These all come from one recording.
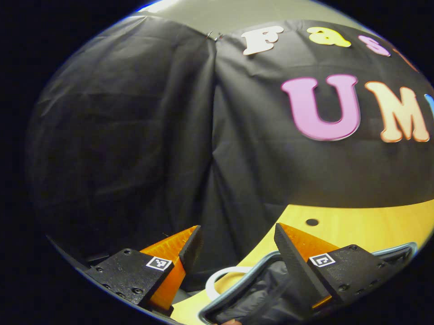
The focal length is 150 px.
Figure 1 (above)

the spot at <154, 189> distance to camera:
71.7cm
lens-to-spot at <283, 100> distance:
45.1cm
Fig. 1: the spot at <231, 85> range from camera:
56.2cm
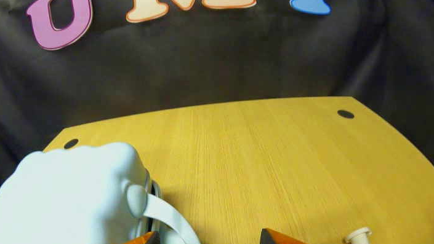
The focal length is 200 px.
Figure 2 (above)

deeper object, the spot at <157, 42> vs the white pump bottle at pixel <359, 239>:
the spot at <157, 42>
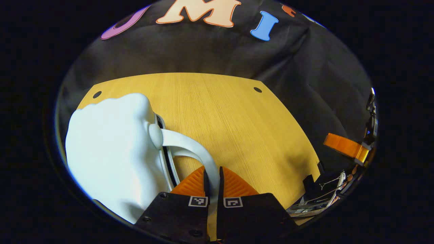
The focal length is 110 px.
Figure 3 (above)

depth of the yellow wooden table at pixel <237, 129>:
33.9cm
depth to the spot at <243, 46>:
42.8cm
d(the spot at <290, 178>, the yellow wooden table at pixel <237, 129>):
28.2cm
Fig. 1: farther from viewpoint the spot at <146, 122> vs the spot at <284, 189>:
the spot at <146, 122>
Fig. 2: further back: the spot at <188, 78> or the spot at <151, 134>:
the spot at <188, 78>
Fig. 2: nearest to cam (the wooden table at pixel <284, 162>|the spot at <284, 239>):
the spot at <284, 239>
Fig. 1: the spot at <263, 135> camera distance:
53.5cm
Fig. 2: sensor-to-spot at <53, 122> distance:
53.8cm
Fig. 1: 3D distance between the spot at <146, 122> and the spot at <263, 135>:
54.7cm
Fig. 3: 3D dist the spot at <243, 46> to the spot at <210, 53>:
18.7cm
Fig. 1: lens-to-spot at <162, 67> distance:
57.2cm
